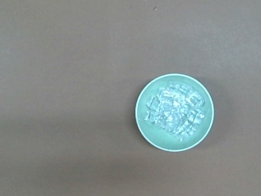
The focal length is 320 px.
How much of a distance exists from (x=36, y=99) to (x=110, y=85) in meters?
0.144

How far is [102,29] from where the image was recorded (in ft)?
1.959

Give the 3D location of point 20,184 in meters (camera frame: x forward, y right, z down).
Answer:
(0.641, -0.216, 0.172)

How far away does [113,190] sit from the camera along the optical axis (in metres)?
0.616

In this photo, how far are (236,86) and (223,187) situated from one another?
0.195 meters

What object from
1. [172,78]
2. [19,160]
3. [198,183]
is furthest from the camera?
[19,160]

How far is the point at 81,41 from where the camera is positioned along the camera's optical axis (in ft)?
1.980

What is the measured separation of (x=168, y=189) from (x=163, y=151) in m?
0.077

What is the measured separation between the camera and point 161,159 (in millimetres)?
599

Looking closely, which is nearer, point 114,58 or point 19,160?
point 114,58

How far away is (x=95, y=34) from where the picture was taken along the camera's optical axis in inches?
23.59

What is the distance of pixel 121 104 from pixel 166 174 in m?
0.159

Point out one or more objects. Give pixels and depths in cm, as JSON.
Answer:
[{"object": "ice", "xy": [176, 111], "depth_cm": 56.4}, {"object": "bowl", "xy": [143, 124], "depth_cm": 56.7}]

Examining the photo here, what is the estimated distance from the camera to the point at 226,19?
0.565 meters

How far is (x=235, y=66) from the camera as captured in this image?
0.568 meters

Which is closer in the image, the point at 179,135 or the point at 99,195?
the point at 179,135

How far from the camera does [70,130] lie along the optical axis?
2.031 feet

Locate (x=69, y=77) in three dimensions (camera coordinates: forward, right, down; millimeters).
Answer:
(612, -112, -37)
